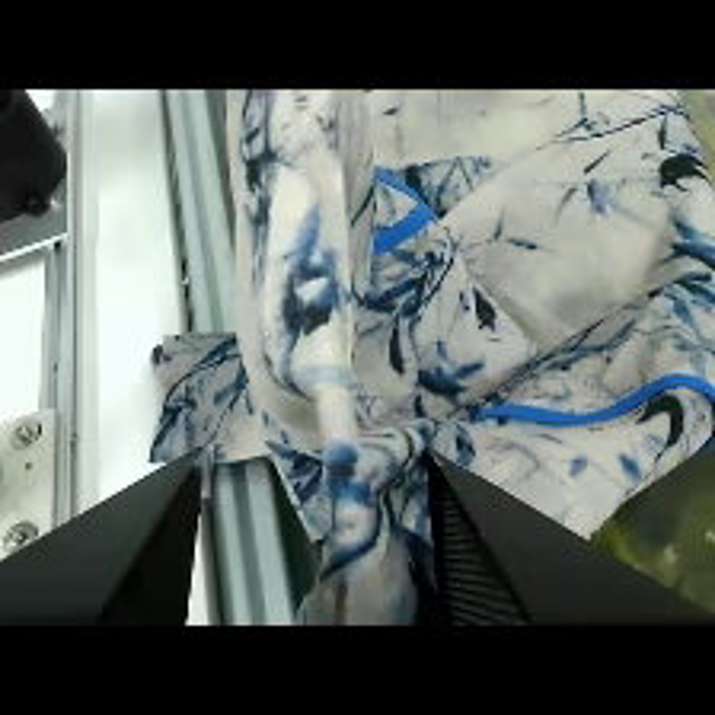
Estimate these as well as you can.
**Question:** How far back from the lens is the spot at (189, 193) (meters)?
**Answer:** I'd estimate 0.586 m.

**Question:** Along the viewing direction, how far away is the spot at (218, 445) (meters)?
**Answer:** That's 0.435 m.

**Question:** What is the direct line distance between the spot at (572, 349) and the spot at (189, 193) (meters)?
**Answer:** 0.339 m or so.

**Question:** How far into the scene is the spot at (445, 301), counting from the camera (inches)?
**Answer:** The camera is 15.3 in from the spot at (445, 301).

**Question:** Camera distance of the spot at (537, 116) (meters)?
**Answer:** Approximately 0.469 m.

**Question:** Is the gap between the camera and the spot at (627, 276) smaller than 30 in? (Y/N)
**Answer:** Y

